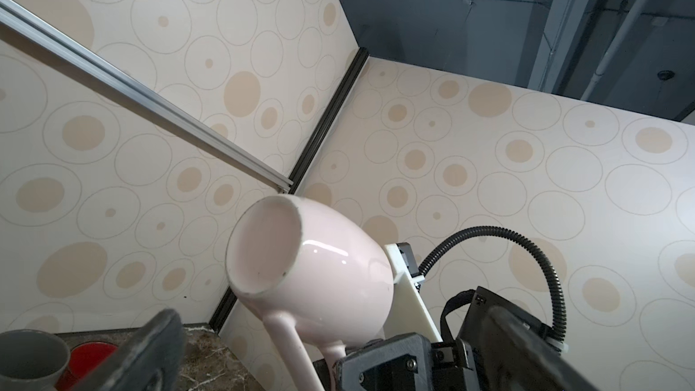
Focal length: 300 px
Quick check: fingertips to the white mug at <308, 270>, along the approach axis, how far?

0.045 meters.

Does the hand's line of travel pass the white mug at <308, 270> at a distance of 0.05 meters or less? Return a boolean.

True

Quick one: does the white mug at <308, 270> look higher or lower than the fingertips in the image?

Higher.

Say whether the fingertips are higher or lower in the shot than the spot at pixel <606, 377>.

Higher.

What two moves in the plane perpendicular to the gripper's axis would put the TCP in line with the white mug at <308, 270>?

Left: 0.009 meters, down: 0.023 meters.

